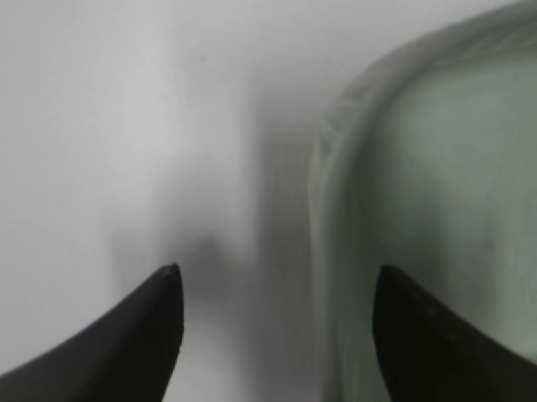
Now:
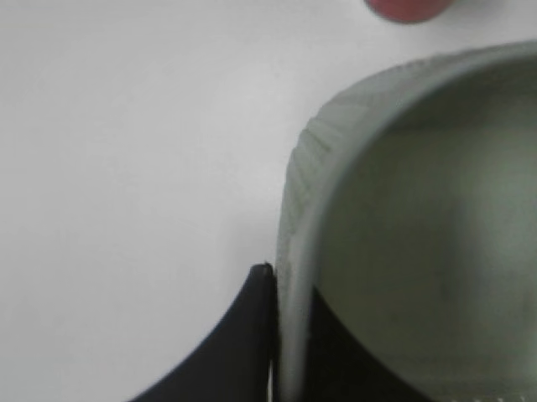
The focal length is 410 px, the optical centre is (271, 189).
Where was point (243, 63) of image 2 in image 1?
out of view
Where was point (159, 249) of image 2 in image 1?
out of view
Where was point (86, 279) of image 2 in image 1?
out of view
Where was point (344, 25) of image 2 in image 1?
out of view
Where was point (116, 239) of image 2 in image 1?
out of view
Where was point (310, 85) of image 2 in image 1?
out of view
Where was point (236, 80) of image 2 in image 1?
out of view
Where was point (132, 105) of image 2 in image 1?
out of view
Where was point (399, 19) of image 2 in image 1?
out of view
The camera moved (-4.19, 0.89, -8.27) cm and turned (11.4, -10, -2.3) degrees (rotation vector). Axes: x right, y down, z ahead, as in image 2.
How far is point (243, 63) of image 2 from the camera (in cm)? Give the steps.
In image 1: out of view, so can't triangulate
Estimated depth: about 23.5 cm
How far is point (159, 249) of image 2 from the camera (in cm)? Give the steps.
In image 1: out of view, so can't triangulate
Estimated depth: about 24.9 cm
